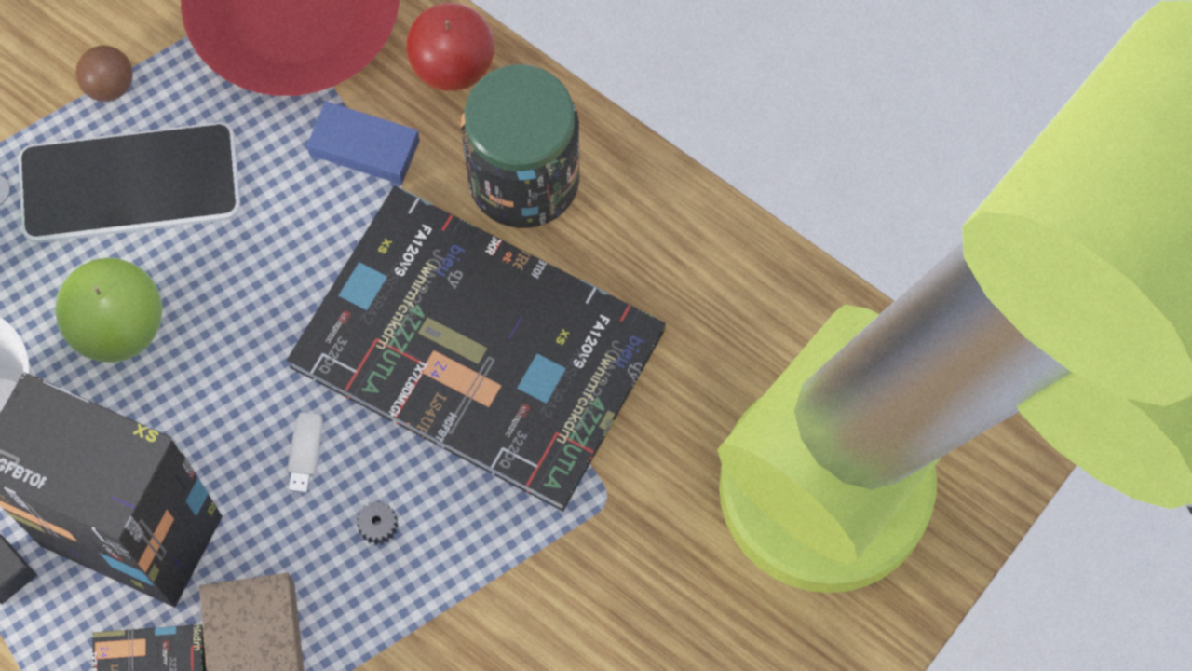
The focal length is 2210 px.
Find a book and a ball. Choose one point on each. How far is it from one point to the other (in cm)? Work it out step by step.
Book: pixel (477, 347), depth: about 149.7 cm
Ball: pixel (104, 73), depth: about 154.2 cm
Offset across the image: about 32.4 cm
Depth offset = 154.2 - 149.7 = 4.5 cm
Total distance = sqrt(offset across the image^2 + depth offset^2) = sqrt(32.4^2 + 4.5^2) = 32.7 cm
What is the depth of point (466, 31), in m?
1.533
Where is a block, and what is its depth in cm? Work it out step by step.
Pixel: (363, 143)
Edge pixels: (314, 127), (412, 158)
Size in the image = sqrt((412 - 314)^2 + (158 - 127)^2) = 103 px
Physical size: about 7.3 cm
Distance from the camera = focal length * physical size / size in the image = 2210 * 7.3 / 103 = 156.6 cm
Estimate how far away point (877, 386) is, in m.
1.138
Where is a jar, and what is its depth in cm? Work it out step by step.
Pixel: (521, 145)
Edge pixels: (464, 147), (579, 145)
Size in the image = sqrt((579 - 464)^2 + (147 - 145)^2) = 115 px
Physical size: about 7.6 cm
Distance from the camera = focal length * physical size / size in the image = 2210 * 7.6 / 115 = 146.1 cm
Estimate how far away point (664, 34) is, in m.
2.378
